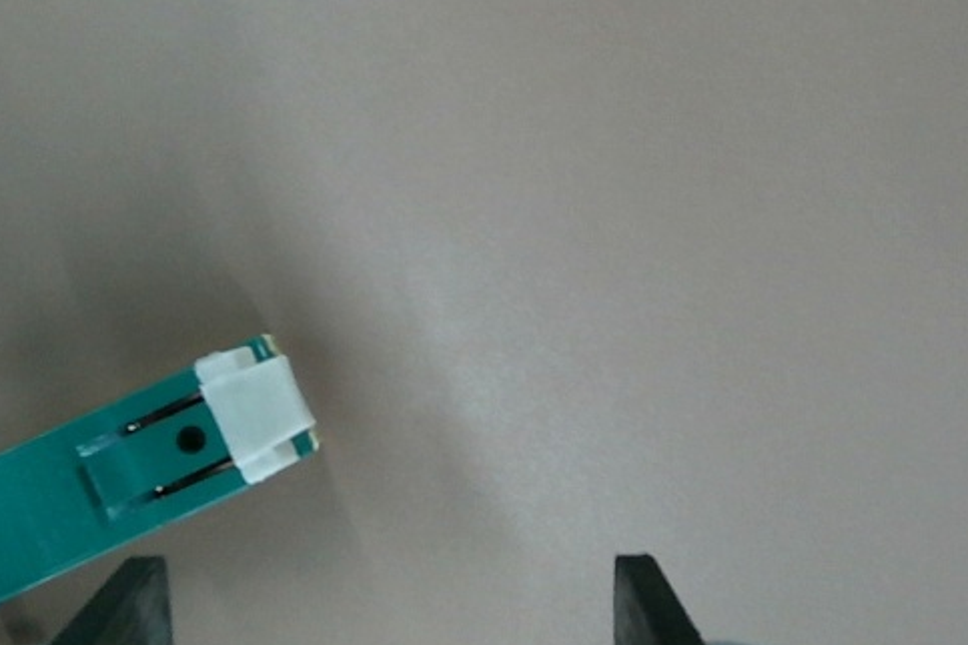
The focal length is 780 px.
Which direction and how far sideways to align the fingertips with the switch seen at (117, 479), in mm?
91 millimeters left

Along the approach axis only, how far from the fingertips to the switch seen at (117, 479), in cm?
~8.0 centimeters

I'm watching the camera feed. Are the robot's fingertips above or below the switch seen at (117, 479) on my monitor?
below

